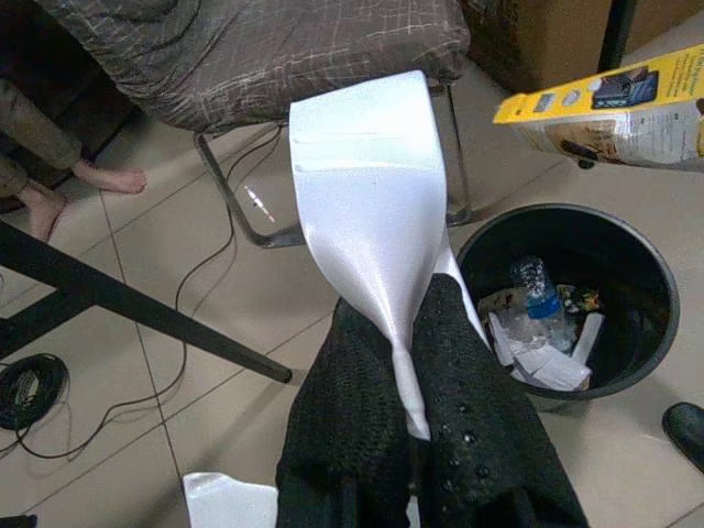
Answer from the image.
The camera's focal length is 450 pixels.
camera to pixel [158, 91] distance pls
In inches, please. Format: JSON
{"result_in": 23.4}
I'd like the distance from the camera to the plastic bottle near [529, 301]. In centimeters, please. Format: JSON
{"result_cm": 63.7}
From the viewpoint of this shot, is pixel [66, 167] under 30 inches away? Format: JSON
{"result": false}
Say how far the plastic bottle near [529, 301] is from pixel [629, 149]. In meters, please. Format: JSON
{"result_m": 0.390}
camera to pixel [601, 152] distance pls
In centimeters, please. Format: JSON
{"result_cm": 29.6}
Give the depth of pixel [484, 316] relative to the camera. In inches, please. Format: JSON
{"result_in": 26.5}
